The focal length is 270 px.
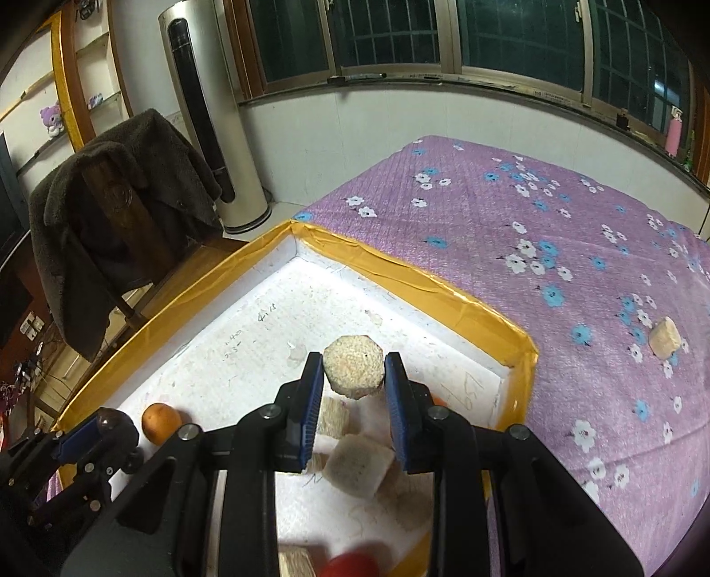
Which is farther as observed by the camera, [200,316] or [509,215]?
[509,215]

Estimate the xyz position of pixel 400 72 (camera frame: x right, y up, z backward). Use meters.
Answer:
(0.228, 1.041, -0.963)

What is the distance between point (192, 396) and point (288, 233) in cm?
15.2

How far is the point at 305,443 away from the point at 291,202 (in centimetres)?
197.1

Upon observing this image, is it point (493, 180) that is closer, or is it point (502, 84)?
point (493, 180)

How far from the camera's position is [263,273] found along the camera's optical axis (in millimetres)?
227

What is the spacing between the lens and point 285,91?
3.938ft

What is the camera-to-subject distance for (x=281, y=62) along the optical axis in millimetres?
1181

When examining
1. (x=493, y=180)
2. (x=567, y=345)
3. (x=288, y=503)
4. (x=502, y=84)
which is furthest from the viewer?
(x=502, y=84)

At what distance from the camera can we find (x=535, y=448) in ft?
0.167

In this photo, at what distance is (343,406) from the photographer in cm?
14.0

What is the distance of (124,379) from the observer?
0.494ft

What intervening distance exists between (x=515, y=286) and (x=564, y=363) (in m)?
0.082

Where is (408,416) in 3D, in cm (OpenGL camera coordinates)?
(1.6, -3.6, -7.2)

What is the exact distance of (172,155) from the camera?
60.9 centimetres

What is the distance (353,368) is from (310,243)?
14.4 centimetres

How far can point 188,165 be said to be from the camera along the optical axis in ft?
2.187

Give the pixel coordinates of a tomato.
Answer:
(351, 566)
